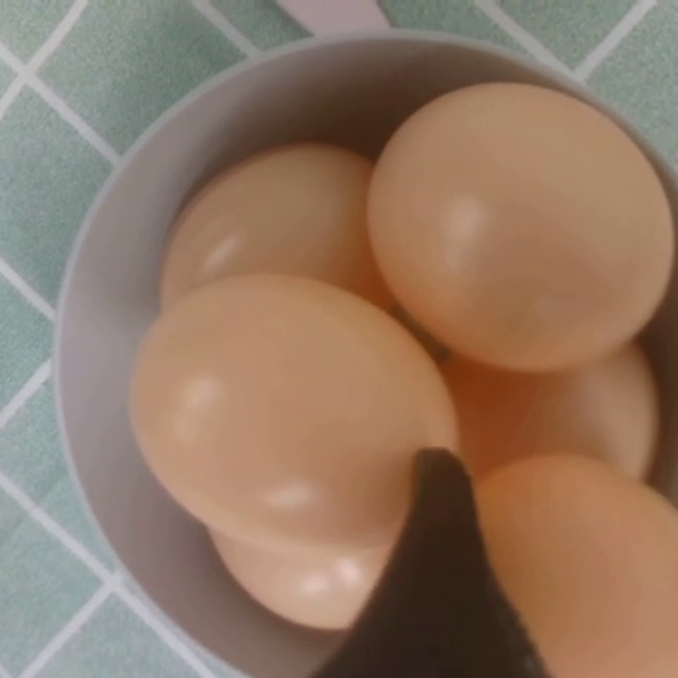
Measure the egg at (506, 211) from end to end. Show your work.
Real span ≈ 4.8 cm
Edge pixels: (411, 116), (631, 336)
Span in the image = √((631 - 411)² + (336 - 116)²) = 311 px
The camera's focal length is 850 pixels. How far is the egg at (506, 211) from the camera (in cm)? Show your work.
Distance = focal length × real span / span in the image = 850 × 4.8 / 311 = 13.1 cm
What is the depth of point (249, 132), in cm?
16.3
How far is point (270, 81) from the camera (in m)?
0.152
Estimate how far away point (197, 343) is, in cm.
12.5
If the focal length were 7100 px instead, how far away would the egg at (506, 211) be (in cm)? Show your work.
Distance = focal length × real span / span in the image = 7100 × 4.8 / 311 = 109.6 cm
